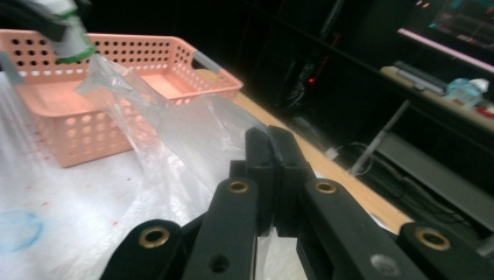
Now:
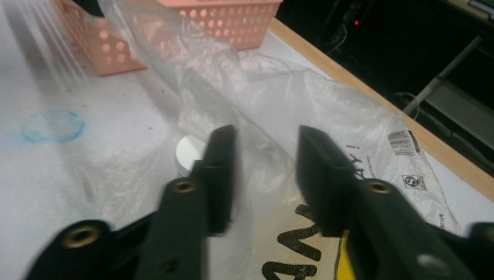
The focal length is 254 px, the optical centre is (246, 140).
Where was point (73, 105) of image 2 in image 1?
[32, 204]
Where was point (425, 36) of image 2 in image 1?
[369, 94]
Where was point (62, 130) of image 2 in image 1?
[16, 236]
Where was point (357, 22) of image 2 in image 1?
[311, 80]
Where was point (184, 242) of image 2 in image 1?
on the gripper
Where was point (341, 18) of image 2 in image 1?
[298, 76]
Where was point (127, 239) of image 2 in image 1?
on the gripper
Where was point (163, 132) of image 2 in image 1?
[128, 226]
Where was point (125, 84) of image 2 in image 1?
[90, 174]
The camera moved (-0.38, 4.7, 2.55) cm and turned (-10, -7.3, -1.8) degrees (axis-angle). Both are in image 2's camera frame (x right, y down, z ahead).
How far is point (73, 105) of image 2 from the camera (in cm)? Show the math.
Match in image 1: (32, 204)
Lens distortion: small
With the camera's turn undone = (32, 204) rotated by (10, 7.3, 1.8) degrees = (85, 149)
Parallax in y = 149 − 105 = 44 px
Pixels from centre = 149 − 140 = 9 px
Depth = (focal length × move down − pixels from centre × move ahead) ÷ parallax = (254 × 4.7 − 9 × 2.55) ÷ 44 = (1193.8 − 22.95) ÷ 44 = 1170.85 ÷ 44 = 26.6 cm
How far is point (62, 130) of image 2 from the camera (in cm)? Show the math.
Match in image 1: (16, 236)
Lens distortion: small
With the camera's turn undone = (16, 236) rotated by (10, 7.3, 1.8) degrees = (75, 176)
Parallax in y = 176 − 130 = 46 px
Pixels from centre = 176 − 140 = 36 px
Depth = (focal length × move down − pixels from centre × move ahead) ÷ parallax = (254 × 4.7 − 36 × 2.55) ÷ 46 = (1193.8 − 91.8) ÷ 46 = 1102 ÷ 46 = 24.0 cm
